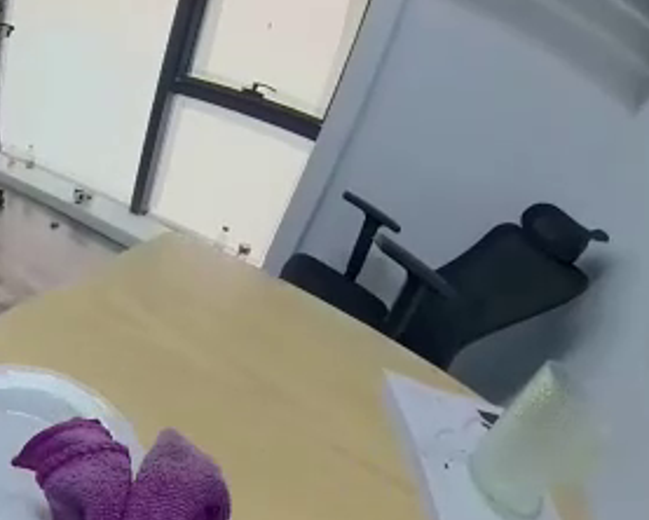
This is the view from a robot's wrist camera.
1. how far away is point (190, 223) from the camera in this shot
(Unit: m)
2.12
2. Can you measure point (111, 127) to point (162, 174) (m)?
0.46
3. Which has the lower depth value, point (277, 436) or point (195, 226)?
point (277, 436)
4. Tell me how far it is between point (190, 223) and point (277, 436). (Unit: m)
2.08
